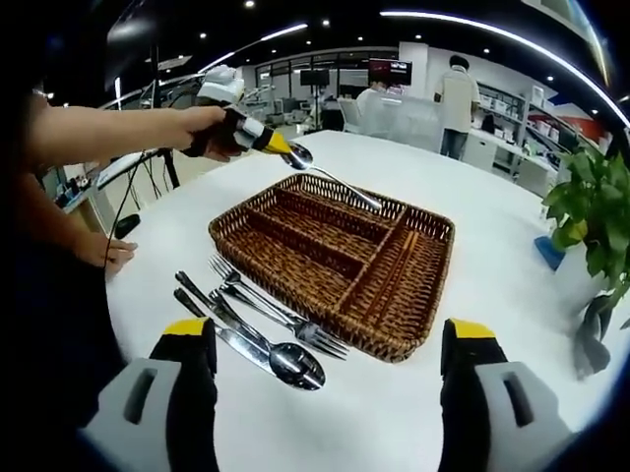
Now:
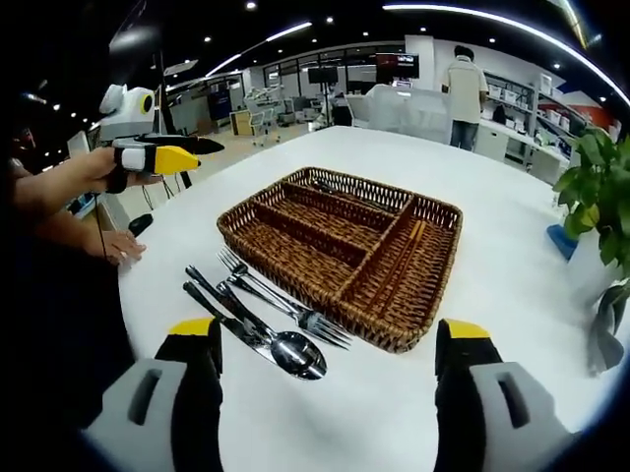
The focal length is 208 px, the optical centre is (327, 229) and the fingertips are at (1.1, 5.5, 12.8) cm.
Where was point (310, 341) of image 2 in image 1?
[307, 351]
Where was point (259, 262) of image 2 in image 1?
[252, 270]
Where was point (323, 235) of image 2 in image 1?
[318, 245]
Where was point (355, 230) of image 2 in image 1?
[349, 240]
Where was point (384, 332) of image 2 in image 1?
[383, 344]
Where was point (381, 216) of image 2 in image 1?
[375, 227]
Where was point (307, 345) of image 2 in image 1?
[303, 355]
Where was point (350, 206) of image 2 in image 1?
[345, 216]
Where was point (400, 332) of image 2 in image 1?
[398, 344]
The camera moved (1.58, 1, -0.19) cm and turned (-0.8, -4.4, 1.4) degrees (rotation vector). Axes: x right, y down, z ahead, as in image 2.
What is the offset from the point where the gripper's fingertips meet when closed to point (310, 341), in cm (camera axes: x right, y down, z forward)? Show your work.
Match in image 1: (307, 351)
Lens distortion: significant, but it mostly cancels in the depth
Without the rotation = (307, 351) rotated by (0.8, 4.4, -1.4) degrees = (326, 347)
Parallax in x = 326 − 310 = 16 px
Pixels from centre = 326 − 327 = -1 px
Depth = (focal length × move right − pixels from centre × move ahead) / parallax = (208 × 1.58 − (-1) × (-0.19)) / 16 = (328.64 − 0.19) / 16 = 328.45 / 16 = 20.5 cm
Right of the camera ≈ -1.9 cm
Down from the camera ≈ 12.3 cm
From the fingertips = (right, down, depth) − fingertips = (-1.9, 12.3, 20.5) − (1.1, 5.5, 12.8) = (-3.0, 6.8, 7.7) cm
Between the fingers? no
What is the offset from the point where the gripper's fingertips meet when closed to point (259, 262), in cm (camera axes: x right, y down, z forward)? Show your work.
Match in image 1: (252, 270)
Lens distortion: too large to triangulate
Depth by eye ≈ 26.7 cm
Right of the camera ≈ -9.2 cm
Down from the camera ≈ 4.4 cm
From the fingertips = (right, down, depth) − fingertips = (-9.2, 4.4, 26.7) − (1.1, 5.5, 12.8) = (-10.3, -1.1, 13.9) cm
Between the fingers? no
